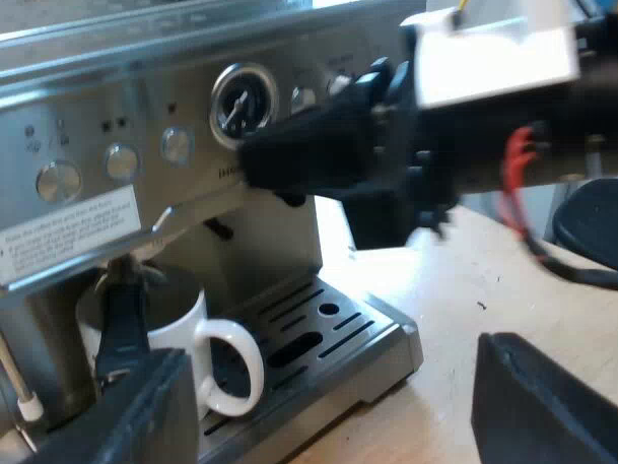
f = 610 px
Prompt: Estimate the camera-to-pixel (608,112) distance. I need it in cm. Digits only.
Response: 20.1

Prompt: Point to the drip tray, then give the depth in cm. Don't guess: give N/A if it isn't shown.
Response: (374,345), 50.1 centimetres

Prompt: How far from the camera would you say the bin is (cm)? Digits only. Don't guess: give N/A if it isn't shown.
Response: N/A

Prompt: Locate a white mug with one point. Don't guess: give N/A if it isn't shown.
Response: (193,329)

